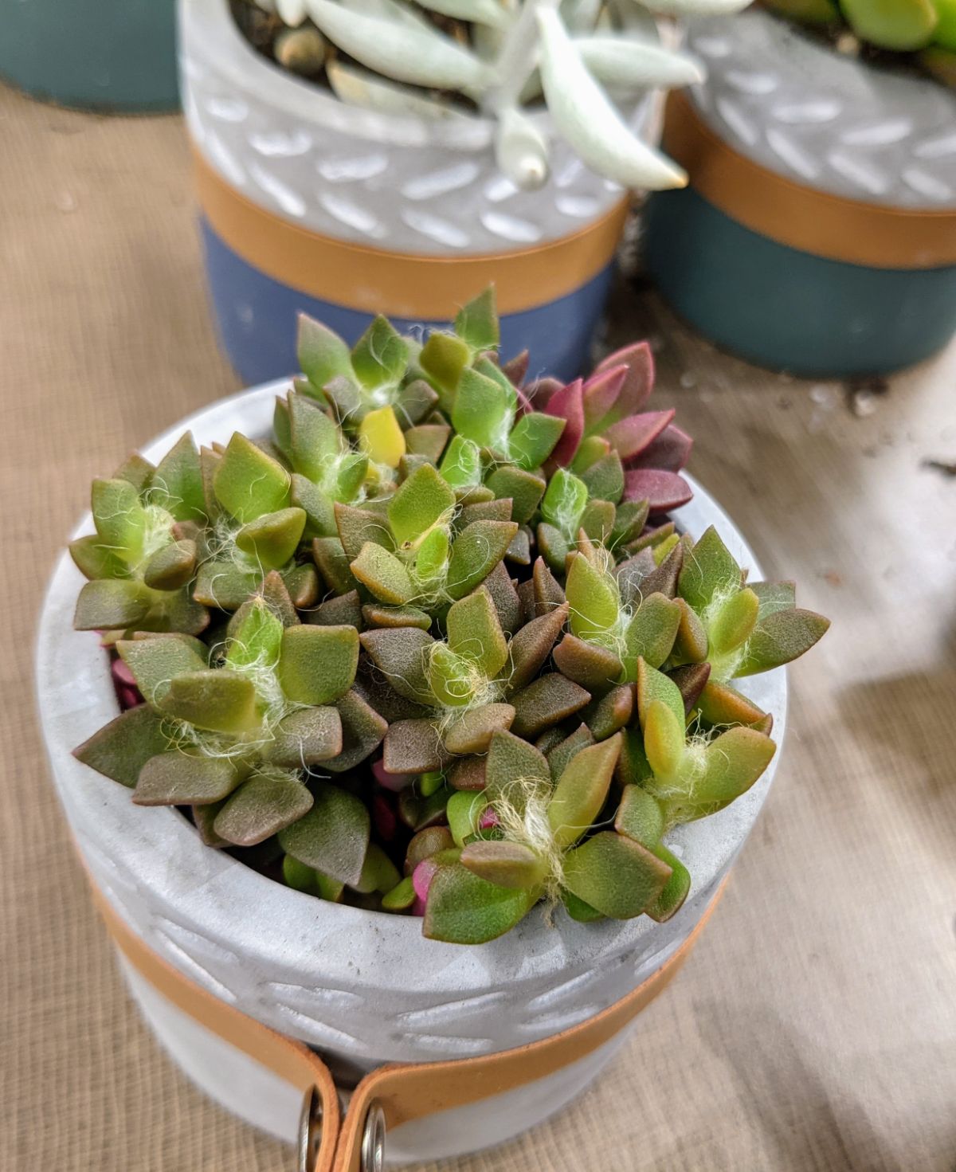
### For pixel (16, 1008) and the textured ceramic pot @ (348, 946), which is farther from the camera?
The farther one is pixel (16, 1008).

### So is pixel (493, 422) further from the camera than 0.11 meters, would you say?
yes

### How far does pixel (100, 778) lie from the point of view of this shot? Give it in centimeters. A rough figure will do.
About 22 centimeters from the camera.

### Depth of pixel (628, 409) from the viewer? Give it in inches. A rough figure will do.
About 10 inches.

